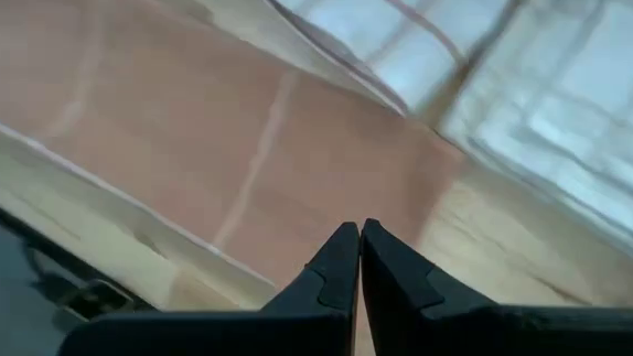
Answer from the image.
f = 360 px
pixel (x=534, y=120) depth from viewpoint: 243 mm
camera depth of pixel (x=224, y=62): 293 mm
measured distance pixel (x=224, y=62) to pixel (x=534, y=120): 239 mm
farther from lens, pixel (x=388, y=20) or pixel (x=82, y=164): Pixel (x=82, y=164)
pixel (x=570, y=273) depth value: 276 mm
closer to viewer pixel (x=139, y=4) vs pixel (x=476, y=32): Pixel (x=476, y=32)
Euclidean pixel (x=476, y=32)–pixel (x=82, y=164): 354 mm
